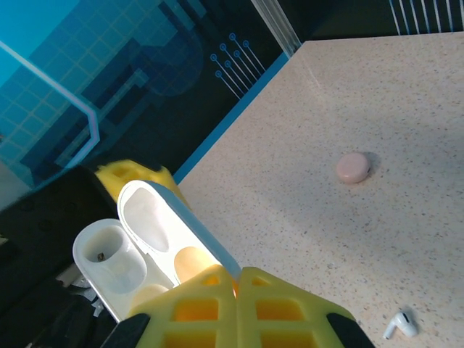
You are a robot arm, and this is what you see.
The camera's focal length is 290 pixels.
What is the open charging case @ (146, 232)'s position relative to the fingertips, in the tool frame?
Should be 3.6 centimeters to the left, 0.2 centimeters up and 2.4 centimeters forward.

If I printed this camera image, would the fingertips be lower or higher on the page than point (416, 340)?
The fingertips are higher in the camera image.

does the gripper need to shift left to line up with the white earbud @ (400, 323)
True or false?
False.

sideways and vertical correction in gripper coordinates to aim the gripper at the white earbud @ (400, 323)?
To line the gripper up with the white earbud @ (400, 323) in its own frame, it should move 16.0 centimeters to the right and 17.5 centimeters down.

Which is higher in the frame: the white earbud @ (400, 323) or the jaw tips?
The jaw tips are higher in the frame.

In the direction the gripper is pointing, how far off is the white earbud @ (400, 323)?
Close to 11.3 centimeters.

